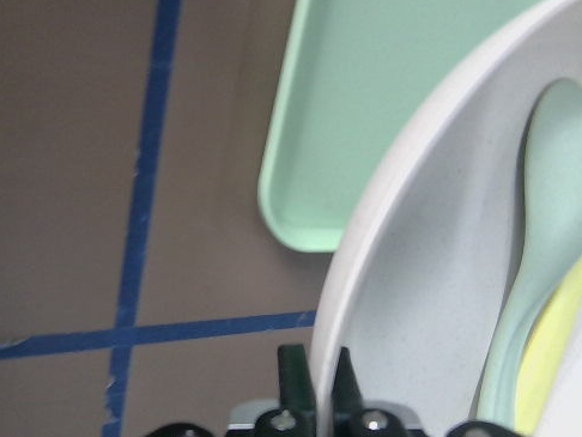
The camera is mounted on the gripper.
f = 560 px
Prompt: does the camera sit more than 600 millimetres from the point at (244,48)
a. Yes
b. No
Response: b. No

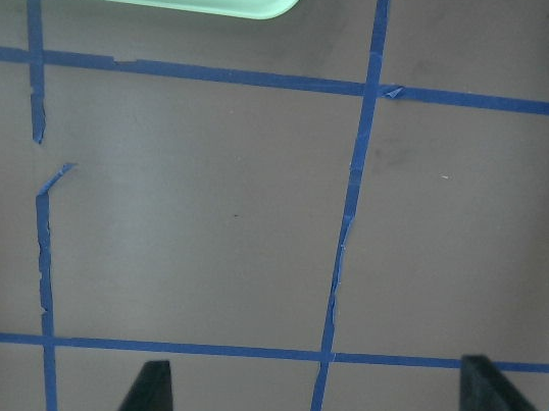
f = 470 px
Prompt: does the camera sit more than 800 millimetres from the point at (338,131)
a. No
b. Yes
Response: a. No

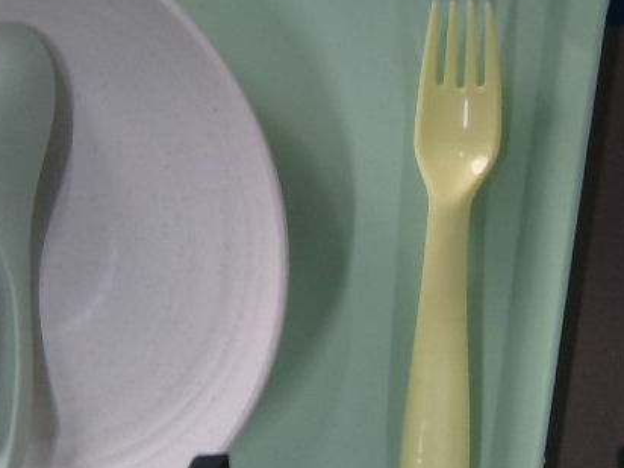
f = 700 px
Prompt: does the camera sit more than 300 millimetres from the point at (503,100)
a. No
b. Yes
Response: a. No

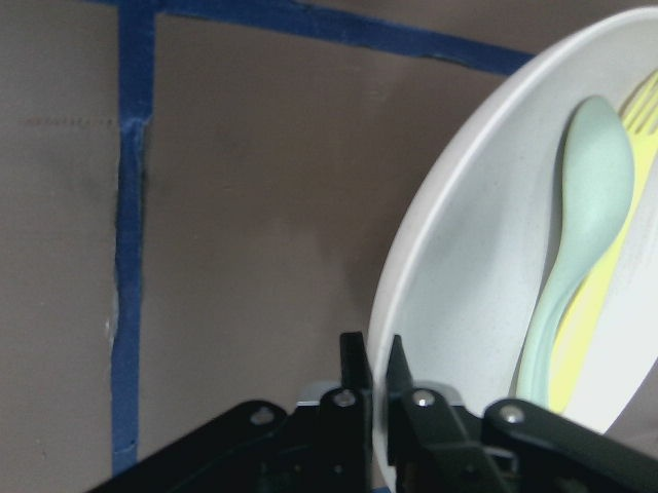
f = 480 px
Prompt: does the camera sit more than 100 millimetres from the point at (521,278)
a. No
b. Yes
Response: b. Yes

